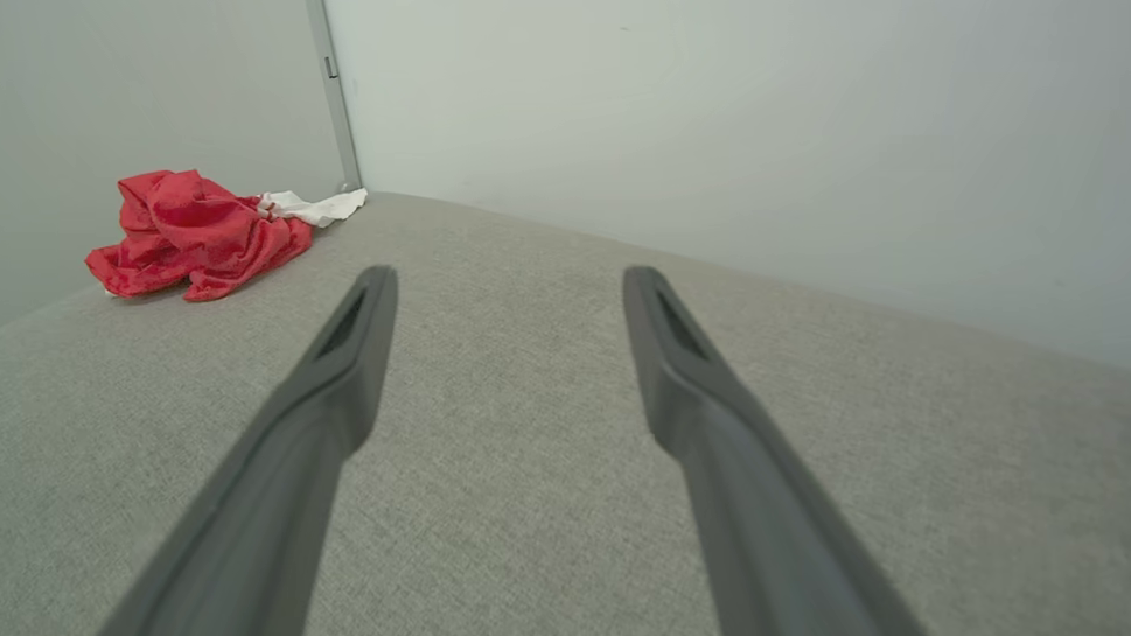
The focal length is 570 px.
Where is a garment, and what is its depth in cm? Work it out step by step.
Position in the image: (202, 237)
Edge pixels: (195, 300), (203, 178)
Span in the image = √((203 - 195)² + (300 - 178)²) = 122 px
Actual span ≈ 9.7 cm
Distance from the camera = focal length × actual span / span in the image = 570 × 9.7 / 122 = 45.3 cm
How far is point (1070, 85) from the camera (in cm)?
41.2
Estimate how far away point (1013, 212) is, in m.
0.46
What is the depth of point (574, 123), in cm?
71.9
